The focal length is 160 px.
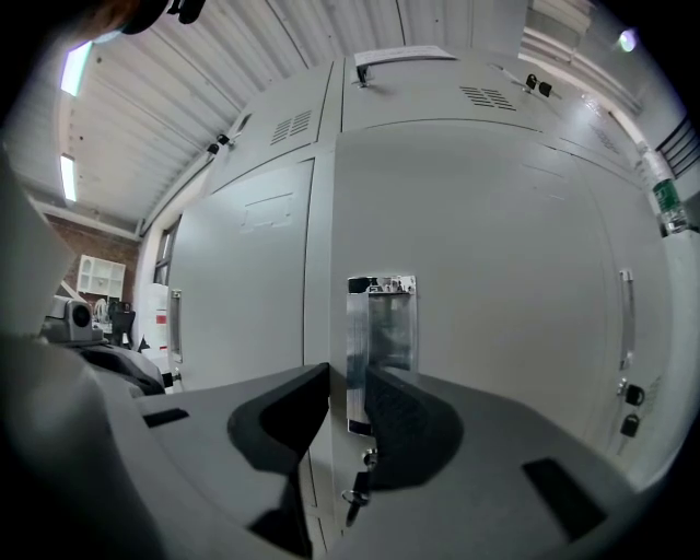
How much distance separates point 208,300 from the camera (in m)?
0.16

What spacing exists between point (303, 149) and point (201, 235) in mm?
187

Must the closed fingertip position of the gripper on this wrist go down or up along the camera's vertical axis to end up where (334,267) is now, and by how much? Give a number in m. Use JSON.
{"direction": "up", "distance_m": 0.065}

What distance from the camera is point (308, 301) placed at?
0.13 m

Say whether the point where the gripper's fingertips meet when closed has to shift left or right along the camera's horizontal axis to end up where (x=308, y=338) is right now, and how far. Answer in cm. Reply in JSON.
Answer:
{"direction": "left", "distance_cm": 2.6}

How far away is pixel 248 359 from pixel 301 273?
0.332 feet

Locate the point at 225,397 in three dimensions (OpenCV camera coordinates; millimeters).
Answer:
(-46, 43, 45)

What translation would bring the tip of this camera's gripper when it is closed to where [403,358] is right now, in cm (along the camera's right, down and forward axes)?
(4.5, 0.1, 0.2)

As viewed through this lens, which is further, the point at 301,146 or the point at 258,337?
the point at 301,146

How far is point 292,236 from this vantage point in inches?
5.75

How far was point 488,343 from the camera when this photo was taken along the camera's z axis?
10.0 centimetres

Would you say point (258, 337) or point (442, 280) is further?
point (258, 337)

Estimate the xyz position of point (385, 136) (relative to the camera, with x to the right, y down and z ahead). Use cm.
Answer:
(3.7, -15.0, 13.5)

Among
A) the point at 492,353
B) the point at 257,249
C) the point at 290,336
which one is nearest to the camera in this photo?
the point at 492,353

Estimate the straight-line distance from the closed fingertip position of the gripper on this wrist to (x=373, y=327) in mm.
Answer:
33

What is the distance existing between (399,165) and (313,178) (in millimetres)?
86

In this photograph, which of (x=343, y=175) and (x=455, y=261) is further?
(x=343, y=175)

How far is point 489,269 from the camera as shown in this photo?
9.5 centimetres

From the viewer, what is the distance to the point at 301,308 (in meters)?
0.13

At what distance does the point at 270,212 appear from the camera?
0.16 metres

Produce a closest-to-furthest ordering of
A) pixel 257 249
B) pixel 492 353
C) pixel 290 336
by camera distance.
pixel 492 353 → pixel 290 336 → pixel 257 249

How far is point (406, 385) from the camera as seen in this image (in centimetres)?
6.9

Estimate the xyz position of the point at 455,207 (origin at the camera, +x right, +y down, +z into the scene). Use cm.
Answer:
(8.9, -6.3, 11.8)

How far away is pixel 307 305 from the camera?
13.1 cm

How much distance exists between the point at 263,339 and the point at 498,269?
19.7 centimetres

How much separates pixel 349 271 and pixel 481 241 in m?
0.10
